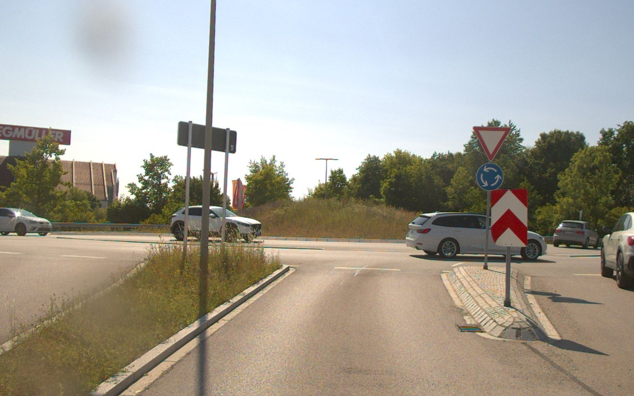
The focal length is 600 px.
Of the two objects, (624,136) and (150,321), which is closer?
(150,321)

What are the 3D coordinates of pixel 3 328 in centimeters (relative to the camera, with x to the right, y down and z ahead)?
(-368, 145, 709)

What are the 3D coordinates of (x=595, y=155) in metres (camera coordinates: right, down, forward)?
(25.42, -3.67, 54.65)

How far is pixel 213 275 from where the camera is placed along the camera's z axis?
35.5 feet

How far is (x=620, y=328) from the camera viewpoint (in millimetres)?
7623

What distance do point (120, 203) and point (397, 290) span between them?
6409 centimetres

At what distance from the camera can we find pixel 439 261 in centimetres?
1739

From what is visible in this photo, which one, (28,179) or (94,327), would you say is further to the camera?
(28,179)

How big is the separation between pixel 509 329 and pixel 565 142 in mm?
76052

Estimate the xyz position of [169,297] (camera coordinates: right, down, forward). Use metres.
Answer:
(-1.87, 1.21, 7.65)

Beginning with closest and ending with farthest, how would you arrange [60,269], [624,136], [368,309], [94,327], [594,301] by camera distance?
[94,327] → [368,309] → [594,301] → [60,269] → [624,136]

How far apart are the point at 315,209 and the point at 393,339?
33.1 meters

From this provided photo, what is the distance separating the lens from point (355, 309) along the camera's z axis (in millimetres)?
8763

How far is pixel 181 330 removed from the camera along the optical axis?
6942 millimetres

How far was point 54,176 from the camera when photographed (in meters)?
58.6

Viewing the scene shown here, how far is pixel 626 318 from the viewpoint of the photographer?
842cm

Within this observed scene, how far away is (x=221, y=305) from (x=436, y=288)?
4607mm

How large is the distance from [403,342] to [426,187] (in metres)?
74.3

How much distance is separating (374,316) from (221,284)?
2686mm

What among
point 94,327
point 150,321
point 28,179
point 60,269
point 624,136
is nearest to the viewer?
point 94,327

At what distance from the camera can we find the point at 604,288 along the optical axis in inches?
462

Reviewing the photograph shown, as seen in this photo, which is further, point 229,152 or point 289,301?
point 229,152

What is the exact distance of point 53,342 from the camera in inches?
203
